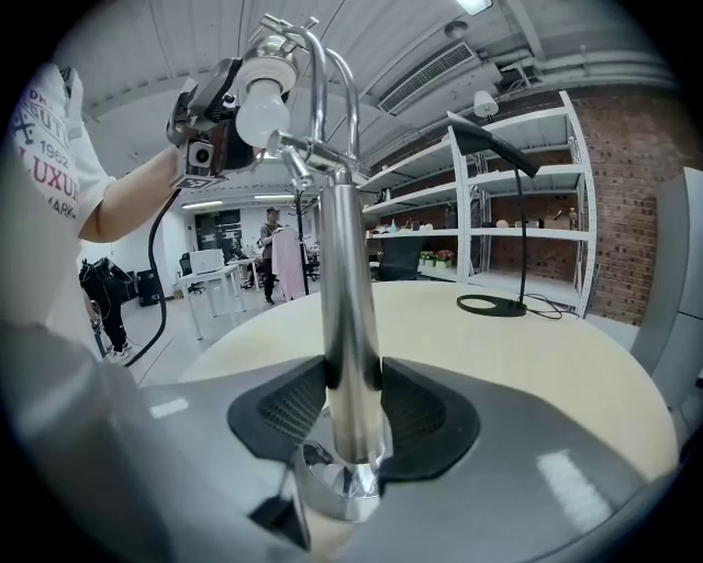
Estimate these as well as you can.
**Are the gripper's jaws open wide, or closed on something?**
Closed on something

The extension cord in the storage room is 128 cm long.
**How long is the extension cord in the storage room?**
128 cm

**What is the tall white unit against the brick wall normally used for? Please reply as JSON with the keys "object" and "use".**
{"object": "shelving unit", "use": "storing and displaying things"}

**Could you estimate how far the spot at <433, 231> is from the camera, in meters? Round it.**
1.5

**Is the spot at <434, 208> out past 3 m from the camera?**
no

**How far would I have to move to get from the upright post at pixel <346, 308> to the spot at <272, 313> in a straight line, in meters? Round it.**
0.5

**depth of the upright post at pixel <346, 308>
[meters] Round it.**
0.1

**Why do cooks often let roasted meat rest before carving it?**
Resting helps the meat keep more of its juices when it is cut.

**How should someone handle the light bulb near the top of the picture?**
Hold it gently and make sure it is off and cool, because the glass can break easily.

